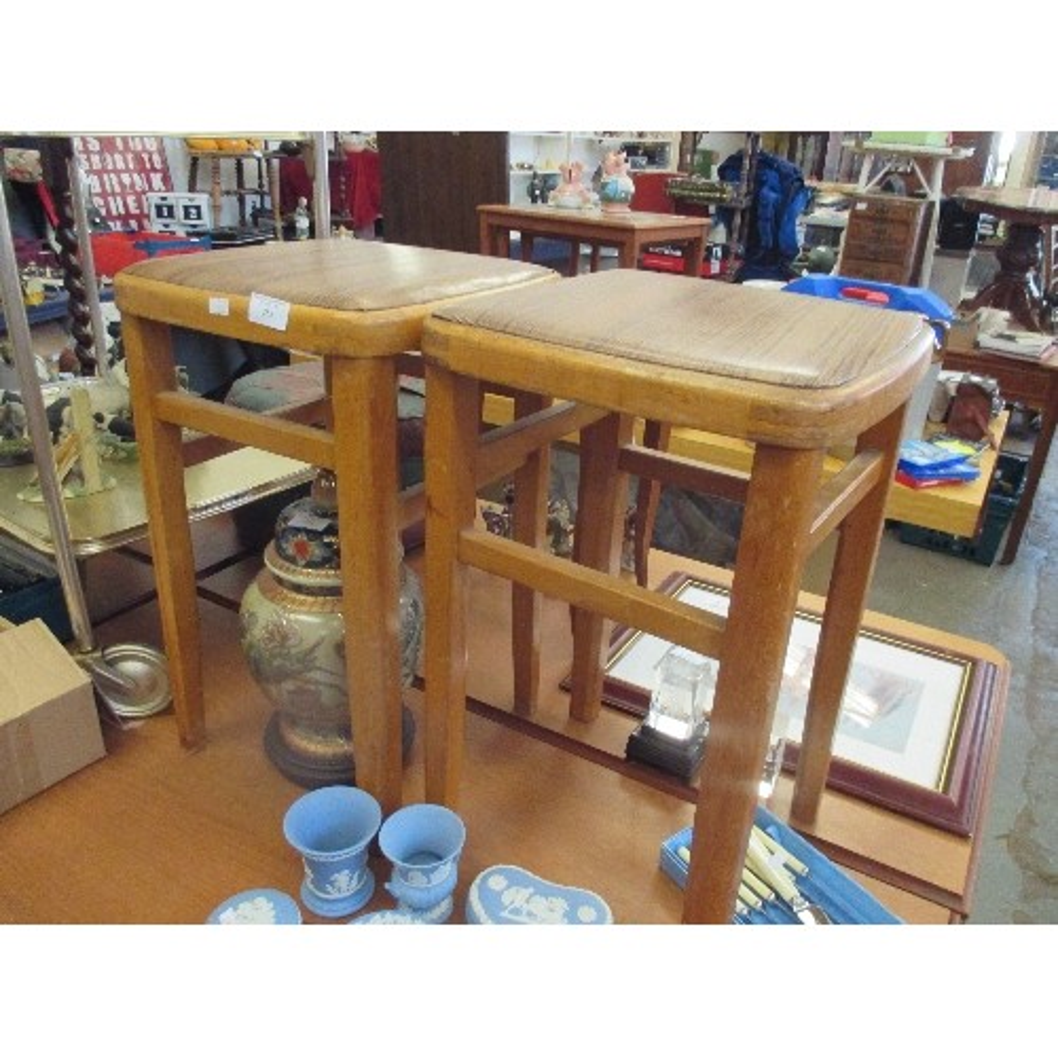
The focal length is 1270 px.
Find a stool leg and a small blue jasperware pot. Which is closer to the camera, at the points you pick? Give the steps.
Stool leg: at (752, 669), depth ≈ 94.1 cm
Small blue jasperware pot: at (335, 847), depth ≈ 115.1 cm
Compare the depths: 94.1 < 115.1
Answer: stool leg
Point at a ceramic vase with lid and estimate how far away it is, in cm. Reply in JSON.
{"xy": [316, 640], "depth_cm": 120.9}
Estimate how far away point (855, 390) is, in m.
0.886
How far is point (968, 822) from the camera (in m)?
1.269
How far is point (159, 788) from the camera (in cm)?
128.1
